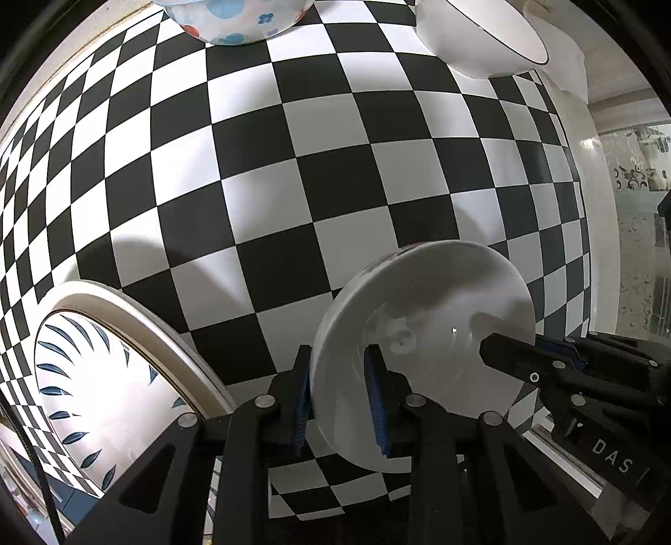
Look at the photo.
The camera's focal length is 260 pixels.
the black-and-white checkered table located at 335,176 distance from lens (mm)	136
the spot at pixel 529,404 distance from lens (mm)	195
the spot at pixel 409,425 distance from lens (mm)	72
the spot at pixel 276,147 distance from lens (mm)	128
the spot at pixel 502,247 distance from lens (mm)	161
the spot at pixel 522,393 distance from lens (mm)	189
